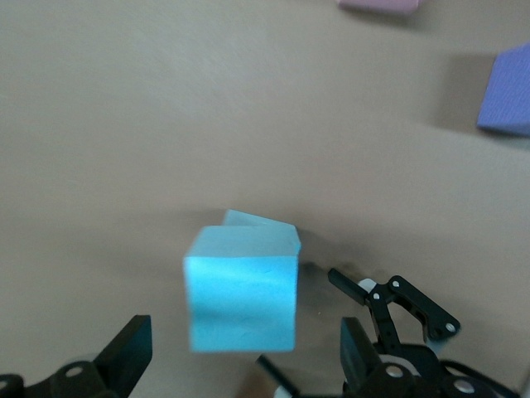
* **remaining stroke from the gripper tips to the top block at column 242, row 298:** 10 millimetres.
